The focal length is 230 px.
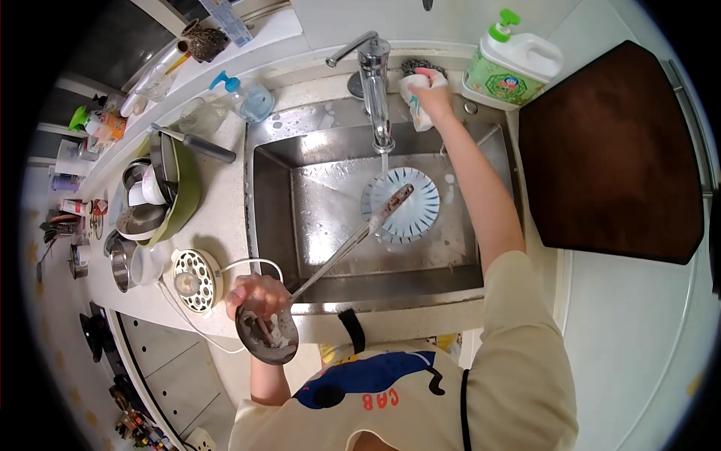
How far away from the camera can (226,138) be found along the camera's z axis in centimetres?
43.9

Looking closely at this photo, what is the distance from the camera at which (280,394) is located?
0.295 metres

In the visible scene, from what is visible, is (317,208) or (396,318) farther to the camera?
(317,208)

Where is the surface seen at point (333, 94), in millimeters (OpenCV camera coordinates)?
(-90, -319, 426)

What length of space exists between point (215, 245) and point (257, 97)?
1.175 feet

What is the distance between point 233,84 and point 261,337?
0.441 m

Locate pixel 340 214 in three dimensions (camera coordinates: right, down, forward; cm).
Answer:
(-9.7, -7.6, 65.1)

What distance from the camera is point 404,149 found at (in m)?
0.643

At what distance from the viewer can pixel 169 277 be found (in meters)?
0.487

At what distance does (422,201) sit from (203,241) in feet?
1.846

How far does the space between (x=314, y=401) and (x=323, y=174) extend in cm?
57.3

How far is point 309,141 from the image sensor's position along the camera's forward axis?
2.039 feet

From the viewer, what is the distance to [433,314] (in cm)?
43.9

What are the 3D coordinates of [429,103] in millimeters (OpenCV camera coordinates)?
(90, -226, 326)

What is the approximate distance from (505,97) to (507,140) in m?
0.103

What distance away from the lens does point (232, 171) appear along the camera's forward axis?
17.53 inches

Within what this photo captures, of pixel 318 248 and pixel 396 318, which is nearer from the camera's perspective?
pixel 396 318

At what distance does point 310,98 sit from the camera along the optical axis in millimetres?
428

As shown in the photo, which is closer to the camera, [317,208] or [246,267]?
[246,267]

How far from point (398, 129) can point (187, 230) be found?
663 millimetres

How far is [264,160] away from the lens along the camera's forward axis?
1.593 feet
